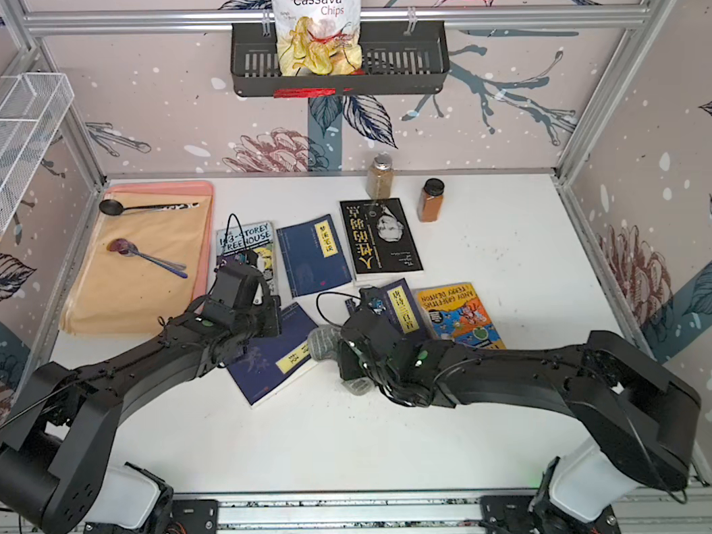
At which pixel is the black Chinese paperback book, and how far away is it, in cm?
(380, 239), 108.5 cm
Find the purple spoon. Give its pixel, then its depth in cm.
(121, 246), 108.5 cm
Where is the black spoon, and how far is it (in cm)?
(111, 206), 115.6 cm
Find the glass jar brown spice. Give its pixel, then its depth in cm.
(381, 171), 112.0 cm
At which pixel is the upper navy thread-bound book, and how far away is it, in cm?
(312, 251), 107.3 cm
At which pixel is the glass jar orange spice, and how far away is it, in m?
(430, 200), 1.084 m
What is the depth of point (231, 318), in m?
0.70
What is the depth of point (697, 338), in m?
0.87
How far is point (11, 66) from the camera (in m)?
0.93
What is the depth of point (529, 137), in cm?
123.0
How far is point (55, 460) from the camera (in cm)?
43.2
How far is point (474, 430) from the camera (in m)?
0.85
